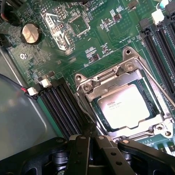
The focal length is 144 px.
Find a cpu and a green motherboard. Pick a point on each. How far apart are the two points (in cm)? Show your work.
Cpu: pixel (125, 106), depth: about 14.5 cm
Green motherboard: pixel (81, 58), depth: about 15.1 cm
Difference across the image: about 6.7 cm
Depth difference = 15.1 - 14.5 = 0.6 cm
Total distance = sqrt(difference across the image^2 + depth difference^2) = sqrt(6.7^2 + 0.6^2) = 6.7 cm
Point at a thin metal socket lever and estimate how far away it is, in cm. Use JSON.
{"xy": [169, 98], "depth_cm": 13.3}
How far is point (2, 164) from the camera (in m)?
0.077
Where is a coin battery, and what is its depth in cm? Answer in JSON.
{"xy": [31, 33], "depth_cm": 15.2}
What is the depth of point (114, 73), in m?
0.140
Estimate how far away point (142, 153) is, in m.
0.087
